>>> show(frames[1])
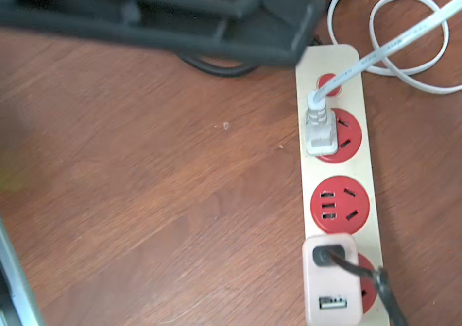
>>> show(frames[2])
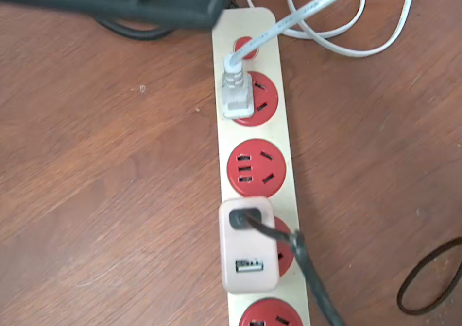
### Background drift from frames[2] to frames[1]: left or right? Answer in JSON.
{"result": "right"}

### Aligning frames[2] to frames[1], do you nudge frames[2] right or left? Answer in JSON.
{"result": "right"}

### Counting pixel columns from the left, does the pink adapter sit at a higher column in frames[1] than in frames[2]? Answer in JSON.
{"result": "yes"}

